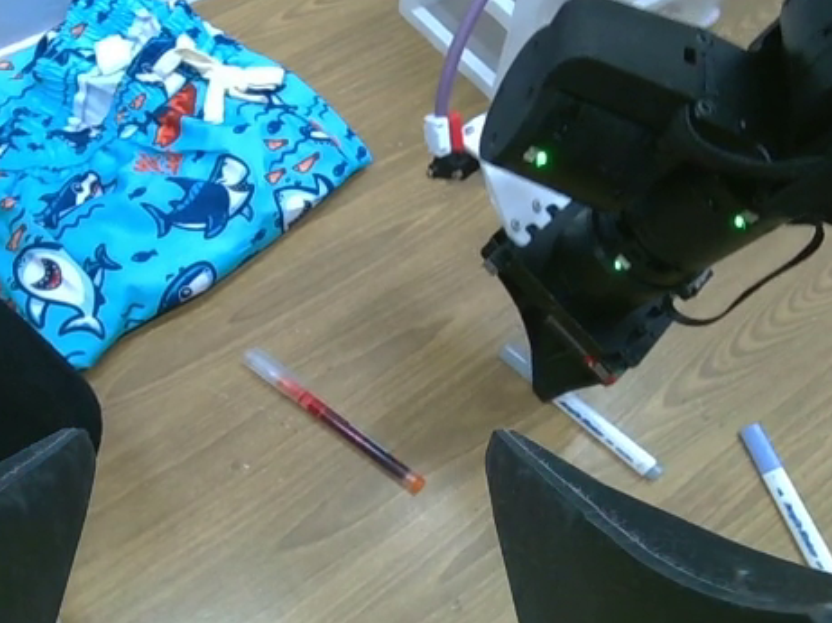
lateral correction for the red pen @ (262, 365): left
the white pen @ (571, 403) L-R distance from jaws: 6.7 inches to the right
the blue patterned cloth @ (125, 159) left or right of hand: left
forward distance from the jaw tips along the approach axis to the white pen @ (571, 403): 7.3 inches
